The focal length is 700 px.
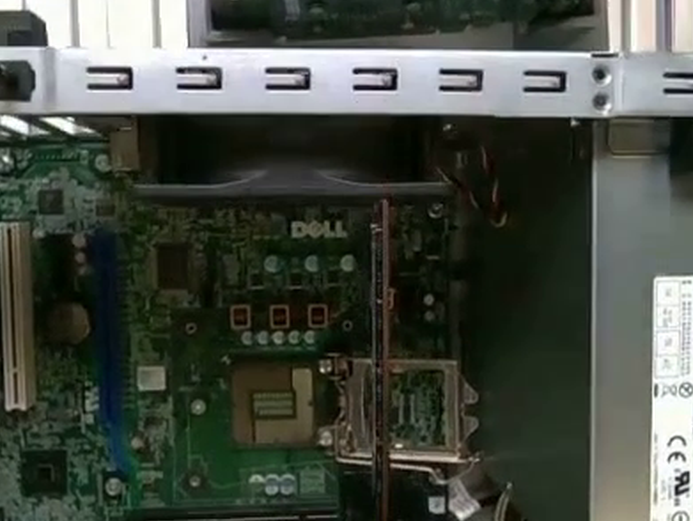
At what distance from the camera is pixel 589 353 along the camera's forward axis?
20.4cm

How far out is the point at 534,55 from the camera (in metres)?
0.182

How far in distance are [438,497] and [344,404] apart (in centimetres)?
7.0

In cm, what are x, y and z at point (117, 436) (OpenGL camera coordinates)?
(-11.0, -8.5, -33.1)

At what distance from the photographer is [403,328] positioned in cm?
33.9

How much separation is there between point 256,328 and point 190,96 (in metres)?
0.177

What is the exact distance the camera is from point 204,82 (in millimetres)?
175

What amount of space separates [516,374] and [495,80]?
0.425ft

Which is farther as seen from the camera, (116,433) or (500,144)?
(116,433)

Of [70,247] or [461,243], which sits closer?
[70,247]

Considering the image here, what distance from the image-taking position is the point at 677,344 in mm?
205

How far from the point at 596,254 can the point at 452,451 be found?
0.496 ft

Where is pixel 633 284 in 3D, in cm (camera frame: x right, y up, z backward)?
(8.3, -0.7, -20.3)

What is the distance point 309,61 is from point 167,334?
0.634 ft

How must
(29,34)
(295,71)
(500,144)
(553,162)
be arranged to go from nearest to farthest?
(295,71)
(29,34)
(553,162)
(500,144)

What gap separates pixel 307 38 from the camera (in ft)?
1.070

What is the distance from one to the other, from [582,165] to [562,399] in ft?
0.243

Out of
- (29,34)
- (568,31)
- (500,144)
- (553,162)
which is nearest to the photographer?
(29,34)

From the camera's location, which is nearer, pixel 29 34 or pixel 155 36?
pixel 29 34

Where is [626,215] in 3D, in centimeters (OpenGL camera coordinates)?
(8.0, 1.3, -20.2)

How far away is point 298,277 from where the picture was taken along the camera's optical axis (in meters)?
0.336

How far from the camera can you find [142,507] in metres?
0.334

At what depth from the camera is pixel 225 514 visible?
1.094ft
